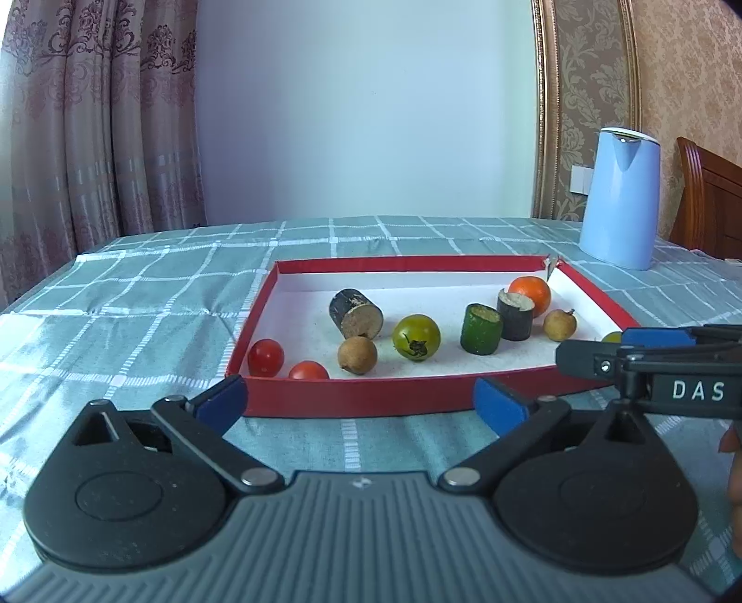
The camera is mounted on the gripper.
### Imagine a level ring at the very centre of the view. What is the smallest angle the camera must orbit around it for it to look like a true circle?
63°

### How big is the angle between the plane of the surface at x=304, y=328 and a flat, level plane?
0°

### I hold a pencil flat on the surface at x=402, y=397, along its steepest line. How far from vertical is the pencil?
6°

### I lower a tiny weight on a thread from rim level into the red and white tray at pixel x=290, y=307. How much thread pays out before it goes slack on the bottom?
3.1 centimeters

